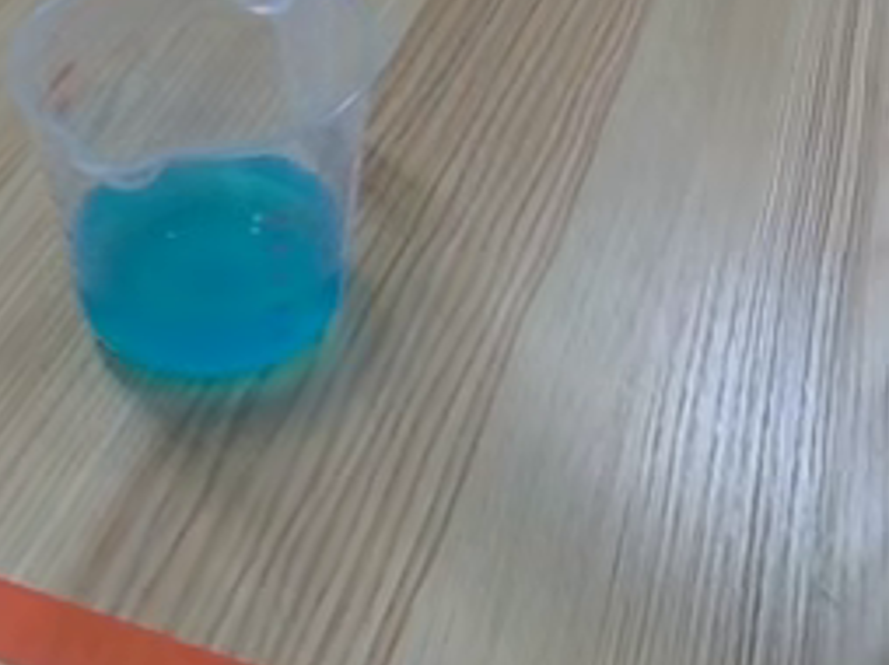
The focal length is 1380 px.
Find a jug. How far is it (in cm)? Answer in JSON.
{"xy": [194, 89], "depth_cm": 39.6}
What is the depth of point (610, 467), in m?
0.34
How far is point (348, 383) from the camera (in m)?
0.37
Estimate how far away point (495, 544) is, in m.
0.33
